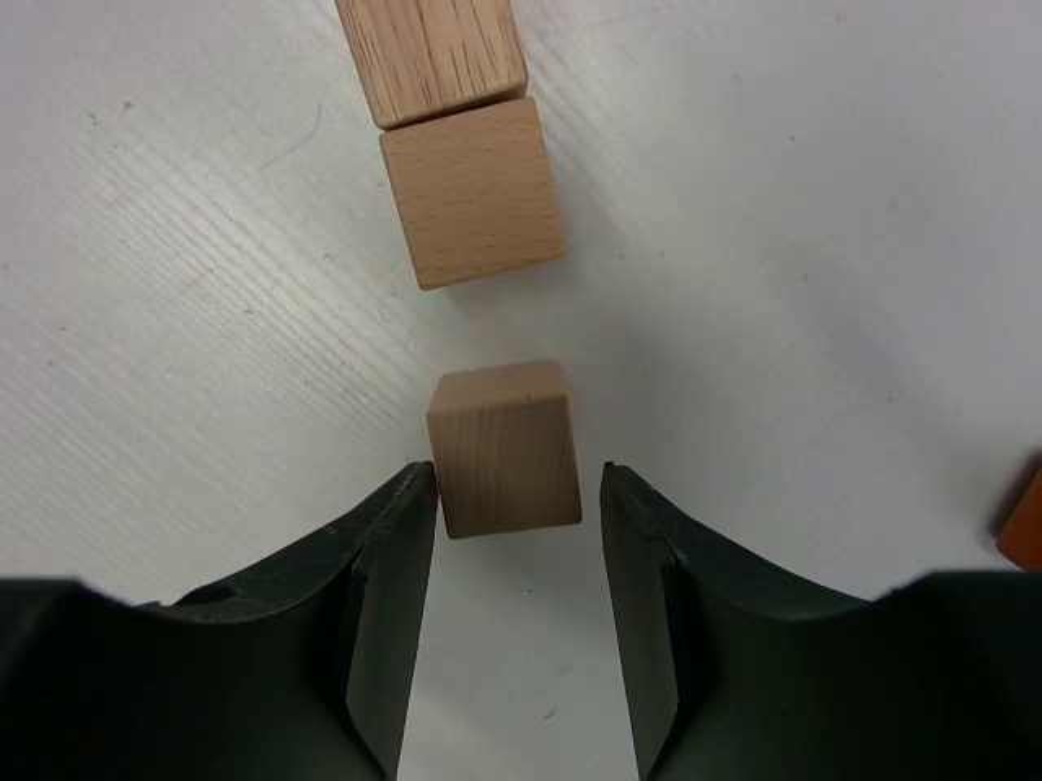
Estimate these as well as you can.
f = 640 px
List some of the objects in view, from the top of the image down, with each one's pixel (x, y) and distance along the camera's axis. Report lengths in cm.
1. wooden block: [415, 61], 11.3 cm
2. wooden block: [474, 191], 12.0 cm
3. wooden block: [502, 440], 14.0 cm
4. wooden block: [1020, 539], 16.2 cm

